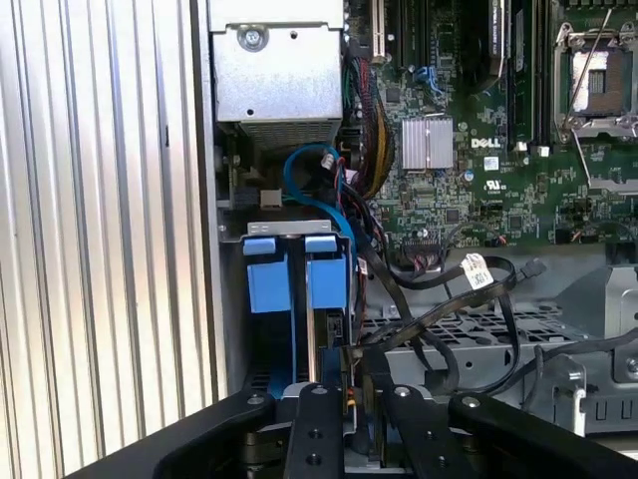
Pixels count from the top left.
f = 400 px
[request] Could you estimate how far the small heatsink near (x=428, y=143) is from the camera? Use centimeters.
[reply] I'd estimate 33.3 centimetres.
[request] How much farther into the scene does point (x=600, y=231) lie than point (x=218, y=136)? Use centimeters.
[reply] 15.1 centimetres farther.
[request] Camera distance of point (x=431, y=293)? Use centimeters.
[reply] The camera is 35.7 centimetres from point (x=431, y=293).
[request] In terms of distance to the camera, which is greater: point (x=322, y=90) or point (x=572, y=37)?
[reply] Point (x=572, y=37) is the farther one.
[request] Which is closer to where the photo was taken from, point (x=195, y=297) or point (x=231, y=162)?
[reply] That would be point (x=231, y=162).
